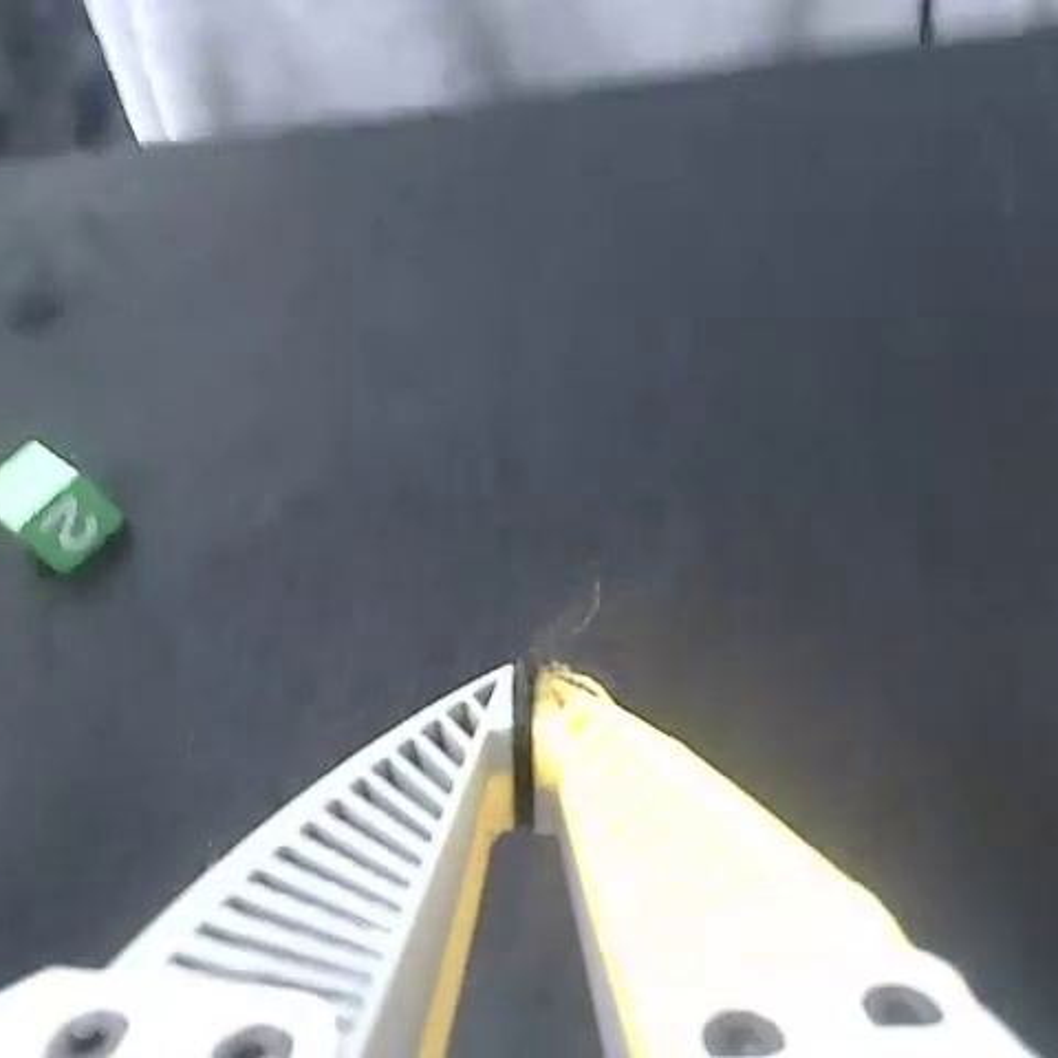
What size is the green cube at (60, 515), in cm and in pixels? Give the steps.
Real size ≈ 4.5 cm
Edge pixels: (3, 464), (98, 549)
Size in pixels = √((98 − 3)² + (549 − 464)²) = 127 px
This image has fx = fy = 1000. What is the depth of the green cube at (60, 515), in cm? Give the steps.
Depth = focal length × real size / size in pixels = 1000 × 4.5 / 127 = 35.4 cm
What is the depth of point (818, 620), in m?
0.287
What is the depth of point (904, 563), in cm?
29.2
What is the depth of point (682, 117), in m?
0.418
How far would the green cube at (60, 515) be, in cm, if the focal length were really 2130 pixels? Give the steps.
Depth = focal length × real size / size in pixels = 2130 × 4.5 / 127 = 75.5 cm
